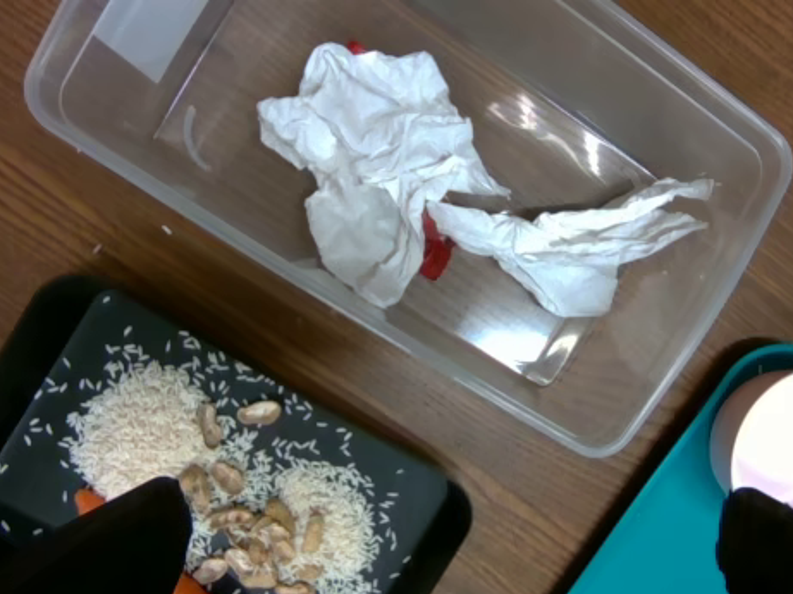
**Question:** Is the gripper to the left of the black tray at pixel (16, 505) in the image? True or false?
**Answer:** false

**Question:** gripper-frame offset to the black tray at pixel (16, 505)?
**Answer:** 26.4 cm to the left, then 17.7 cm down, then 17.4 cm forward

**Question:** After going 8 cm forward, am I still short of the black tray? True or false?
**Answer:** true

